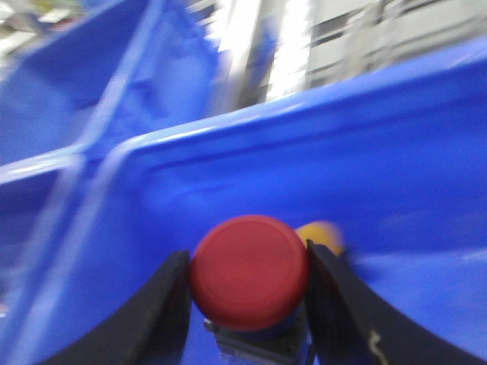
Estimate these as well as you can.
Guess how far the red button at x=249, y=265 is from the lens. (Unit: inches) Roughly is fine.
About 4 in
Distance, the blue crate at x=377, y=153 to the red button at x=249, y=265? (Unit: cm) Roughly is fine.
About 20 cm
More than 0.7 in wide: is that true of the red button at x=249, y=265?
Yes
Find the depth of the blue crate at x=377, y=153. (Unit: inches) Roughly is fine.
About 11 in
